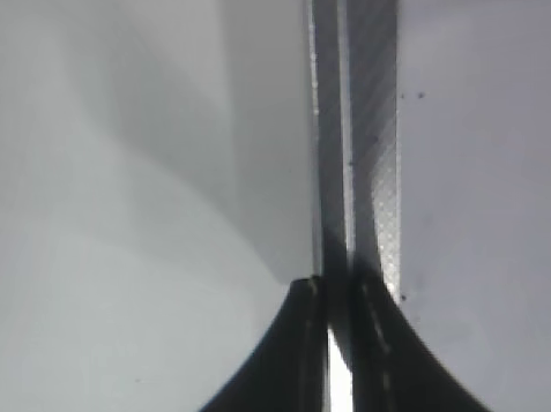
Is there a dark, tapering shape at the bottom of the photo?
Yes, a dark, tapering shape is visible at the bottom.
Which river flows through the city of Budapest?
The Danube
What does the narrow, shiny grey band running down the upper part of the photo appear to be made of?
Metal or metallic-looking plastic
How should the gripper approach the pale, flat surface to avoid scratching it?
Slowly, with light contact
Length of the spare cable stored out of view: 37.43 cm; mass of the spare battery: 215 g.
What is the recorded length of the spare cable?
The recorded length of the spare cable is 37.43 cm.
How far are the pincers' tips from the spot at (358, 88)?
53 mm
